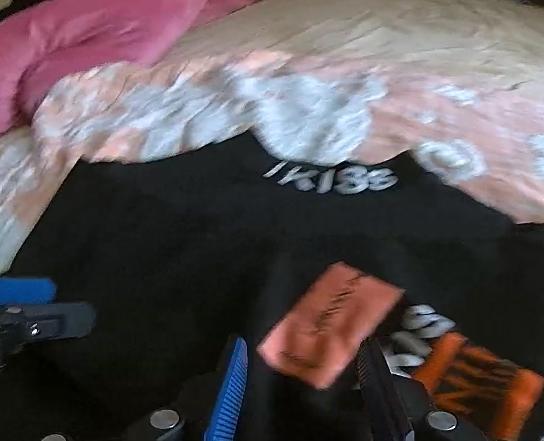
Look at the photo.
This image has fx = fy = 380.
Work out how far point (442, 297) is from the camera's viewpoint. (Unit: inches) Return JSON.
Answer: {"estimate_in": 7.2}
Seen from the camera, which is farther off, point (118, 41) or point (227, 98)? Return JSON.
Answer: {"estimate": "point (118, 41)"}
Depth estimate for point (220, 88), please. (Unit: inches) Return JSON.
Answer: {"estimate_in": 17.5}
Estimate the camera's range to point (284, 200). (Unit: inches) Return JSON.
Answer: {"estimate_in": 9.9}
does the camera sit more than 9 inches from point (493, 320)
Return JSON.
Answer: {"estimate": false}
camera to point (124, 16) distance pls
(Unit: inches) Return JSON.
Answer: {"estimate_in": 21.9}
